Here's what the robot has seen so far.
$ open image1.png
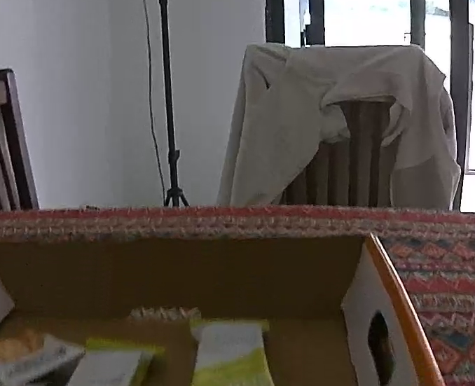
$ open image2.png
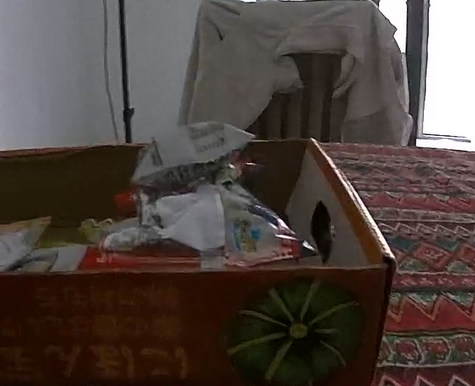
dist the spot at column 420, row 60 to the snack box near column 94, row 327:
202.5 centimetres
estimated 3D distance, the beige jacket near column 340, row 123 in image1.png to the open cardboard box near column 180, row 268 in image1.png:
85.3 centimetres
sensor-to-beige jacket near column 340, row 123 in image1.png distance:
117.7 centimetres
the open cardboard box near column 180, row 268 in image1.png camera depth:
40.2 centimetres
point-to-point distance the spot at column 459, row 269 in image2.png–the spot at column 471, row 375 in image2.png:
12.5 centimetres
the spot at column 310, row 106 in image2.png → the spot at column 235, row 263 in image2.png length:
104.8 centimetres
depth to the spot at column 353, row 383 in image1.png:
31.5 centimetres
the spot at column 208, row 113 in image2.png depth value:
123.7 centimetres
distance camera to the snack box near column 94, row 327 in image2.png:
20.5 centimetres
